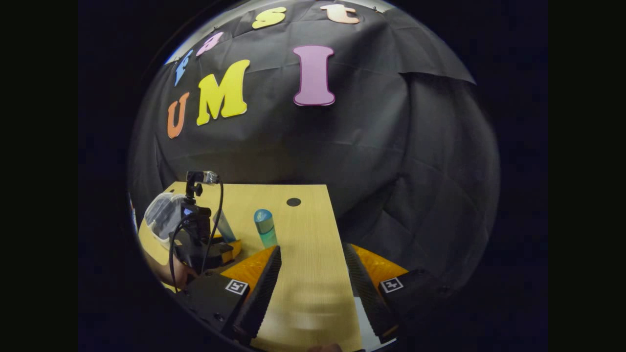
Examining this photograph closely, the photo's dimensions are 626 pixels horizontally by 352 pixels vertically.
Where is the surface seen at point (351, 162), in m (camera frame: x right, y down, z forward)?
(0.171, -0.085, 0.682)

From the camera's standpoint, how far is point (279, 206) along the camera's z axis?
0.549 metres

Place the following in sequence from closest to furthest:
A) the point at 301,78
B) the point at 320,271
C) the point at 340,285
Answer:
the point at 340,285 → the point at 320,271 → the point at 301,78

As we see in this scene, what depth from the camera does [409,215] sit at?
693mm

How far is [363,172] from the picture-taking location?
707mm

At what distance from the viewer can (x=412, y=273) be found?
66 mm

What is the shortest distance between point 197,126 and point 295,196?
669mm

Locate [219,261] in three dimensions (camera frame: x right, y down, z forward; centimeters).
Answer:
(-17.5, 17.4, 20.6)

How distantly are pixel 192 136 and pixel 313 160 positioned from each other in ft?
2.256

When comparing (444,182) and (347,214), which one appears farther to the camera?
(347,214)

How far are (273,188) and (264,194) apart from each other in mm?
65

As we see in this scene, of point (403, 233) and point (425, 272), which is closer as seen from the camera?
point (425, 272)

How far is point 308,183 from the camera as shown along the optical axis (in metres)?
0.721

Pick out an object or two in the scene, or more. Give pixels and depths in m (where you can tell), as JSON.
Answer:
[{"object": "tube", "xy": [225, 227]}, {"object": "suitcase", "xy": [164, 215]}, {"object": "teal bottle", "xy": [266, 227], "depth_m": 0.279}]

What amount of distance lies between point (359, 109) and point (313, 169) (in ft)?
1.210

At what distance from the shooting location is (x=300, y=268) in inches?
12.18

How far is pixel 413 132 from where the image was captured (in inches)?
24.32

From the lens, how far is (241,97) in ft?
1.709
